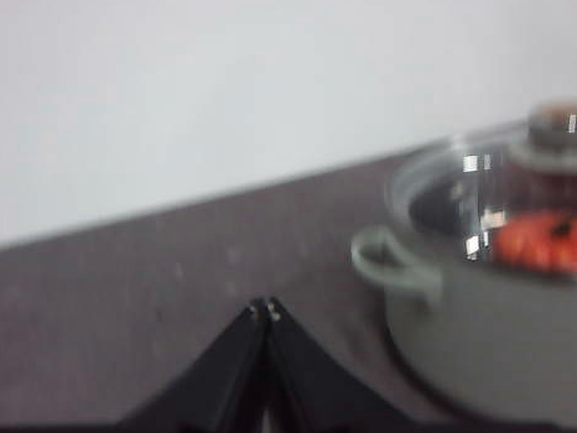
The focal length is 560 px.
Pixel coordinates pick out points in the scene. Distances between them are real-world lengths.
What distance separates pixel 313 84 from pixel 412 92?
0.17 metres

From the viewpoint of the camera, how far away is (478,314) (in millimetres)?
341

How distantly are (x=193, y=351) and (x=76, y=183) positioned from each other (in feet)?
1.22

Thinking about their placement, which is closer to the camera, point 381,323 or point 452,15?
point 381,323

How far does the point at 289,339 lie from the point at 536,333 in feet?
0.85

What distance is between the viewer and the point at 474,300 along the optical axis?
1.112 ft

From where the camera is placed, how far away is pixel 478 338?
34.8 cm

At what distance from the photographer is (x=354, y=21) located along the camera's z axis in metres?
0.81

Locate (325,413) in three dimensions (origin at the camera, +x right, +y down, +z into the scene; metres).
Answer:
(0.005, 0.028, 0.082)

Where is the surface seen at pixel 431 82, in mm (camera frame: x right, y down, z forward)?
(223, -210, 884)

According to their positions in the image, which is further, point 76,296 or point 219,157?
point 219,157

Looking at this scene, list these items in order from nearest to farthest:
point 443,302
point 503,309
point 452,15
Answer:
point 503,309, point 443,302, point 452,15

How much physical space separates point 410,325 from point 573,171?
0.15 meters

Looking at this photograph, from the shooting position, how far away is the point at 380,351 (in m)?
0.48

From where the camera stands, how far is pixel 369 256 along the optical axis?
39.8cm

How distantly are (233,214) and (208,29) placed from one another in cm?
25.2

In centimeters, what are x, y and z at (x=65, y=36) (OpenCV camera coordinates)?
(-28.1, -22.7, 69.5)

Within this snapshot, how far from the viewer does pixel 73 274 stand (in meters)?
0.67

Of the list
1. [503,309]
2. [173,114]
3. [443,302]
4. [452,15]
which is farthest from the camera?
[452,15]

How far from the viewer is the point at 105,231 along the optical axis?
761 millimetres

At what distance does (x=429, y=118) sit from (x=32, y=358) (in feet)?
2.20

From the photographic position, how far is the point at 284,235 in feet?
2.25

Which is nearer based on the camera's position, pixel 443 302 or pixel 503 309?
pixel 503 309
